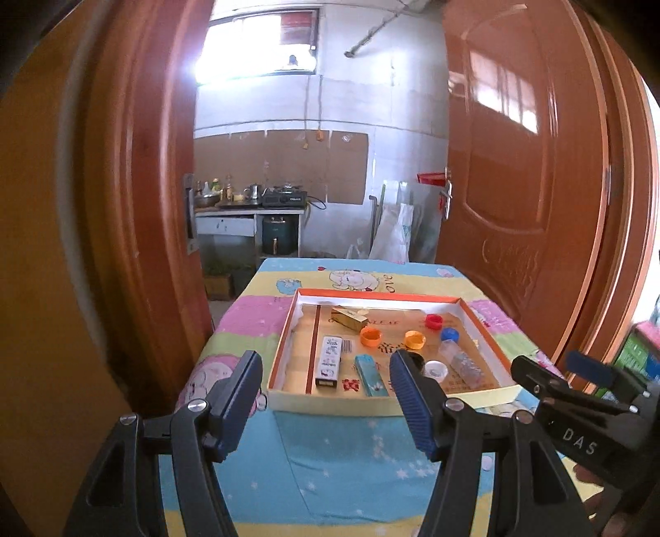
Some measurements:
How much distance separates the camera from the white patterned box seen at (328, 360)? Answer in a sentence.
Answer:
The white patterned box seen at (328, 360) is at a depth of 29.4 cm.
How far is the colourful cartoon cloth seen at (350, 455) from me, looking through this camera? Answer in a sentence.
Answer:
The distance from the camera to the colourful cartoon cloth seen at (350, 455) comes out to 19.3 cm.
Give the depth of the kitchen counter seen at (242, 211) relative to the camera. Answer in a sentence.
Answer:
The kitchen counter seen at (242, 211) sits 163.7 cm from the camera.
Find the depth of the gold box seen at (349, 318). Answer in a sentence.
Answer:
The gold box seen at (349, 318) appears at a camera distance of 37.4 cm.
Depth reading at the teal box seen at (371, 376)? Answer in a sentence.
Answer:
The teal box seen at (371, 376) has a depth from the camera of 27.3 cm.
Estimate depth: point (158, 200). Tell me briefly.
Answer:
Point (158, 200) appears at a camera distance of 20.7 cm.
